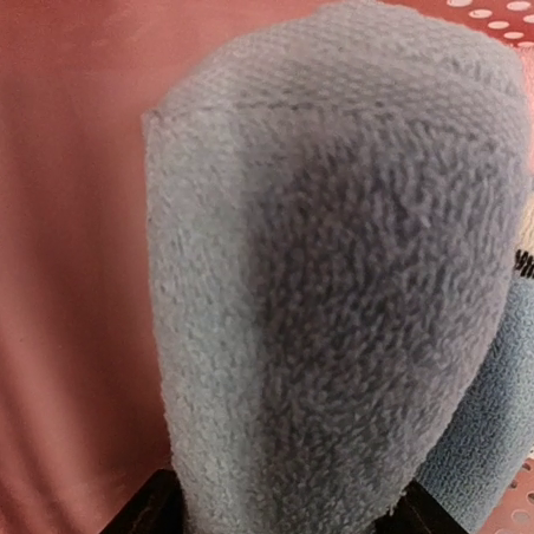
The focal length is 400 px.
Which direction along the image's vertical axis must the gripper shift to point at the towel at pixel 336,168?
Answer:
up
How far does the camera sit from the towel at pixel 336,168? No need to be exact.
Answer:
5cm
